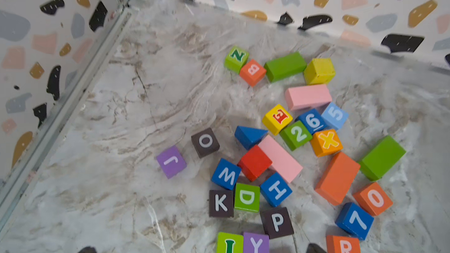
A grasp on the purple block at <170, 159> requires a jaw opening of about 3cm.
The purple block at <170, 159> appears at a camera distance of 27cm.
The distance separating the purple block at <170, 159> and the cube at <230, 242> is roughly 12cm.
